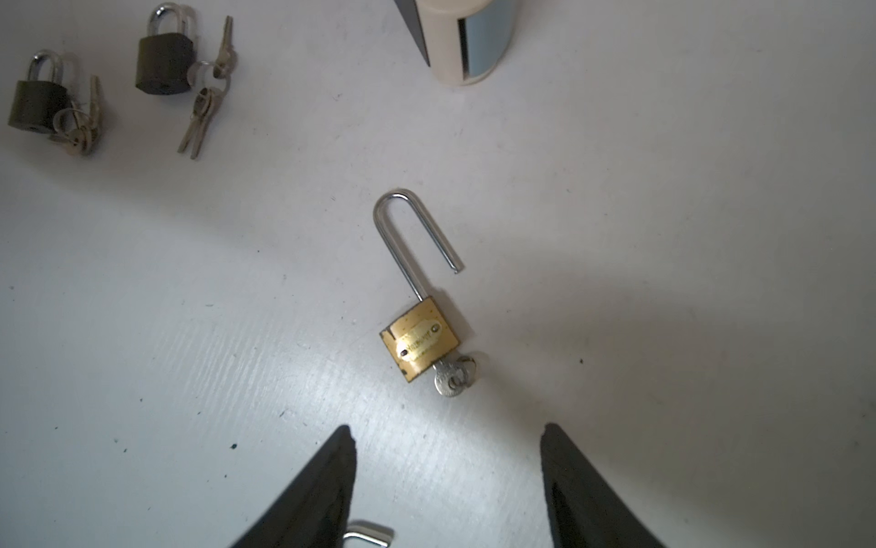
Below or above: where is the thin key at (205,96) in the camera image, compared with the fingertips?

Above.

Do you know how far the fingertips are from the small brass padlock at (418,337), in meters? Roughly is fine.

0.05 meters.

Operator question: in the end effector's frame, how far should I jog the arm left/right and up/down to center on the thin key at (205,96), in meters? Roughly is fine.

0.14 meters to the left; 0.09 meters up.

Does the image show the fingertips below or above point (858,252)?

Below.

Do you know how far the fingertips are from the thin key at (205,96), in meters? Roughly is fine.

0.22 meters.

